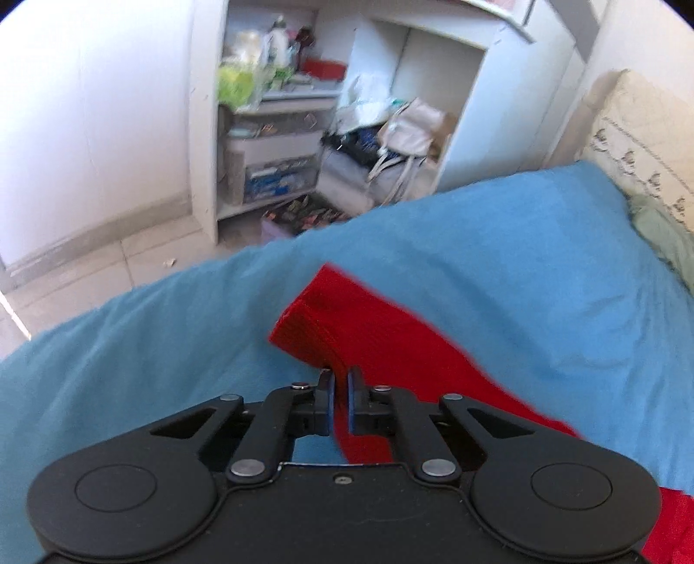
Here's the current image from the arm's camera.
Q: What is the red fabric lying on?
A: A blue bed cover
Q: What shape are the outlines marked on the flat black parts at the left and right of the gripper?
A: They are round, like circles.
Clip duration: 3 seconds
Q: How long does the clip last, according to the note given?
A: The clip lasts 3 seconds.
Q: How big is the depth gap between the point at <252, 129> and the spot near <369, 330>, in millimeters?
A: 449 mm farther.
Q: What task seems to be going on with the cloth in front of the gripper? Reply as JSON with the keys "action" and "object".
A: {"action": "grasping or handling", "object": "red fabric"}
